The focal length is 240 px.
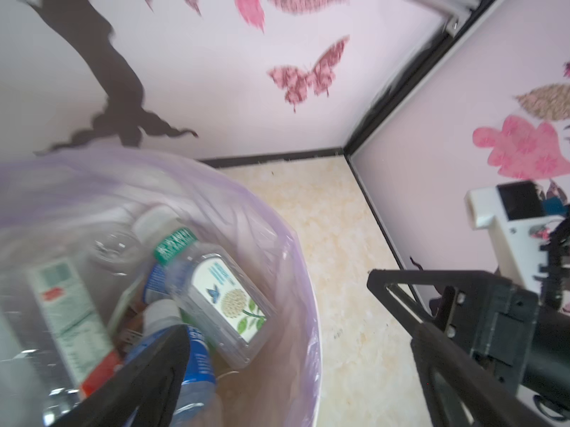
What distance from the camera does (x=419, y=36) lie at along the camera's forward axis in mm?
506

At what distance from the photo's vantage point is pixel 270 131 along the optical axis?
1.991 ft

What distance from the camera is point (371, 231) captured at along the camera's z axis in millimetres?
663

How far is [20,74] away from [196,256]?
340mm

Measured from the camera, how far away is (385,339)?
1.792 feet

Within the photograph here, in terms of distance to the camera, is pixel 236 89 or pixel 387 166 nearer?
pixel 236 89

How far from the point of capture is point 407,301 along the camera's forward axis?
0.645ft

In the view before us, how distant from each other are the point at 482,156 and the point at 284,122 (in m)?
0.458

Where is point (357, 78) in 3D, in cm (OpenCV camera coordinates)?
(17.9, -31.1, 56.2)

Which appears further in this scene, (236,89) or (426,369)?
(236,89)

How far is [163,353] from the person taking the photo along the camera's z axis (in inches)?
3.47

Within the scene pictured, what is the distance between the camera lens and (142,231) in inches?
9.50

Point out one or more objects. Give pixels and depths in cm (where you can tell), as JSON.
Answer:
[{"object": "plastic bottles", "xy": [227, 295], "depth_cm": 22.3}, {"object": "lilac bag", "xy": [278, 259]}]

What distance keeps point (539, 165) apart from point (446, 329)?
1.570 ft

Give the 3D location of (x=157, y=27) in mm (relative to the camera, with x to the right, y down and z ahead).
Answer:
(-175, -239, 329)

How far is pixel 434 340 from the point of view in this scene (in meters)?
0.080

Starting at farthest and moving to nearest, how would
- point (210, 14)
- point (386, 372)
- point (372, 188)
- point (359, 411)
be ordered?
point (372, 188)
point (386, 372)
point (359, 411)
point (210, 14)

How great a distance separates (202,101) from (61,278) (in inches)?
14.23
